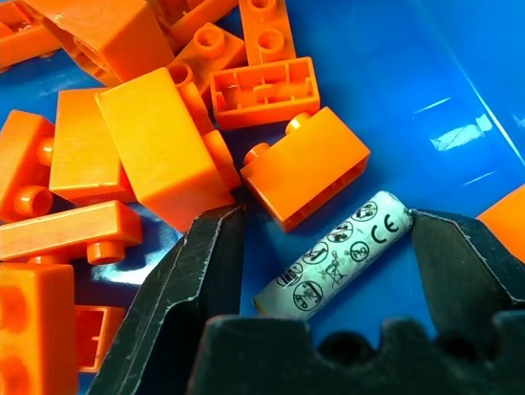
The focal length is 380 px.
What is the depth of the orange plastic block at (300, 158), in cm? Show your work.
Real size ≈ 2.1 cm
Opposite edges: (283, 136), (331, 198)
Size in the image = √((331 − 283)² + (198 − 136)²) = 78 px
Distance from the camera = focal length × real size ÷ size in the image = 380 × 2.1 ÷ 78 = 10.2 cm
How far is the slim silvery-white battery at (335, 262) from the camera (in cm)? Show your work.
Real size ≈ 1.3 cm
Opposite edges: (318, 242), (351, 281)
Size in the image = √((351 − 318)² + (281 − 242)²) = 51 px
Distance from the camera = focal length × real size ÷ size in the image = 380 × 1.3 ÷ 51 = 9.7 cm
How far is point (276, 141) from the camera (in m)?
0.12
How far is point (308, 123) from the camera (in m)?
0.10
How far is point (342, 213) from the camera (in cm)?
11.1
